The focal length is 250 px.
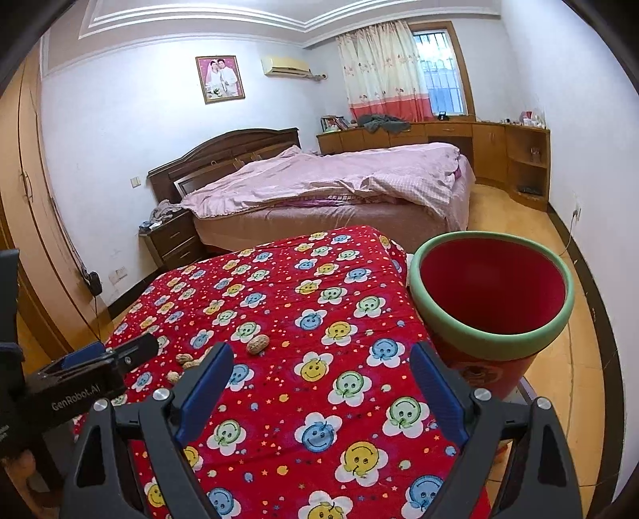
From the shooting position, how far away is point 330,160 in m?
2.156

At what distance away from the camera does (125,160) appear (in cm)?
145.4

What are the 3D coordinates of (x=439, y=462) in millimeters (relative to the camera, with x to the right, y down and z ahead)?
(88, 137, 127)

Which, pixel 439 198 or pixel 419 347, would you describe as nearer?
pixel 419 347

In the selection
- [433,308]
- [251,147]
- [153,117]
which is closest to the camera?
[433,308]

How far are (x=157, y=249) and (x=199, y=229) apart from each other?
389 mm

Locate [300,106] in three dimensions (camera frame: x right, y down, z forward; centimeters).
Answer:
(-29.9, -255.8, 300.8)

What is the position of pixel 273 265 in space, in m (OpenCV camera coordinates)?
(-0.088, -0.023, 0.455)

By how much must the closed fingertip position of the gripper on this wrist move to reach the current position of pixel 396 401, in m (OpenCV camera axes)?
(0.064, 0.069, 0.055)

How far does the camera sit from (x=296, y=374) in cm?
23.5

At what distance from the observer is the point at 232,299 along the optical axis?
0.382 metres

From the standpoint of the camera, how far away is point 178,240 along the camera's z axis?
1.758 metres

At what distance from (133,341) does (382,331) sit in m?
0.235

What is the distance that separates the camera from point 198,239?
6.232 feet

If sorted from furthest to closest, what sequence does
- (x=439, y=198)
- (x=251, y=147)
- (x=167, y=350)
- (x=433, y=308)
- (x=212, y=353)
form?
(x=251, y=147), (x=439, y=198), (x=167, y=350), (x=433, y=308), (x=212, y=353)

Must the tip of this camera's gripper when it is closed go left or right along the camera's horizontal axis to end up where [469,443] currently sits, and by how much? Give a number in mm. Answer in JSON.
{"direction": "right", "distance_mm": 41}

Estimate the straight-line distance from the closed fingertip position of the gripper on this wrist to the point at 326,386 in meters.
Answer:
0.109

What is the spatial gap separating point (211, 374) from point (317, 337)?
19.3 centimetres

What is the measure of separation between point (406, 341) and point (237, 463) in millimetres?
202

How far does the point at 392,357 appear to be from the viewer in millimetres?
226

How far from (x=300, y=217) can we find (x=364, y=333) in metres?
0.970

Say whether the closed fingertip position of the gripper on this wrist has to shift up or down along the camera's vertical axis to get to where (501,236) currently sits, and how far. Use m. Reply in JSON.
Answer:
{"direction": "up", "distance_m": 0.107}

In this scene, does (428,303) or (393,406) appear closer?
(393,406)

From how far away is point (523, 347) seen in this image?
182 millimetres

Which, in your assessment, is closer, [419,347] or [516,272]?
[419,347]

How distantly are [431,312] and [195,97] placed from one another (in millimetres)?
2853

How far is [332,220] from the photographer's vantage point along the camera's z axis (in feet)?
3.488
